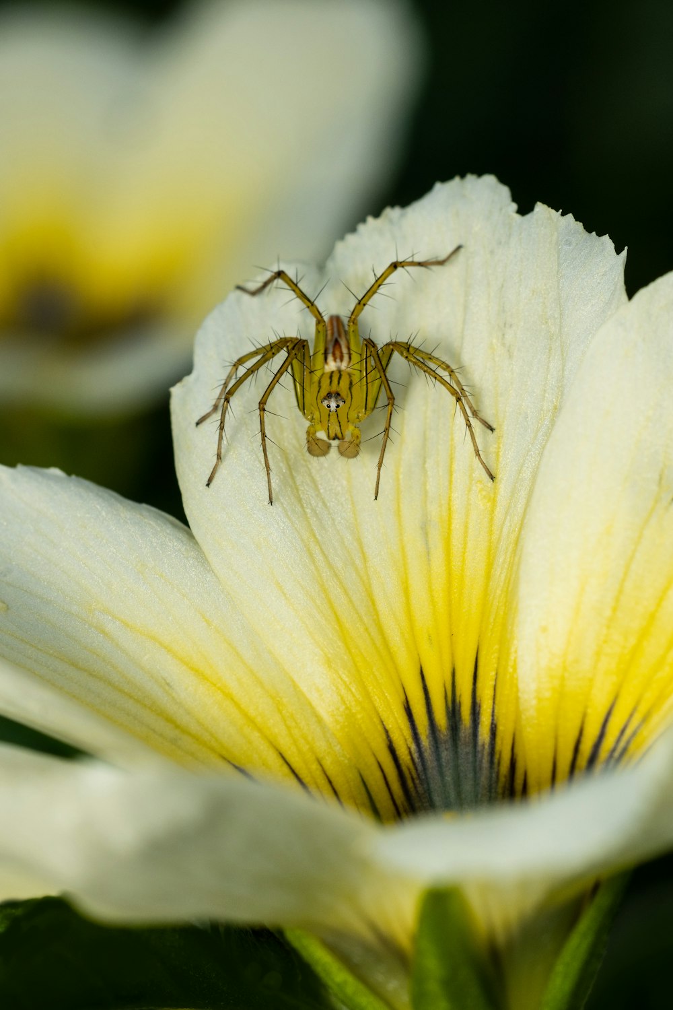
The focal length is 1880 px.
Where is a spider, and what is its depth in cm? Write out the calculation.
Location: (338, 377)
Endpoints: (219, 391), (449, 365)
Size in the image = sqrt((449 - 219)^2 + (391 - 365)^2) = 231 px
Actual size: about 1.2 cm
Depth = focal length * actual size / size in the image = 1880 * 1.2 / 231 = 9.8 cm
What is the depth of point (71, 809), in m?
0.062
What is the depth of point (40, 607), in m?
0.078
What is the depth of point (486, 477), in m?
0.082
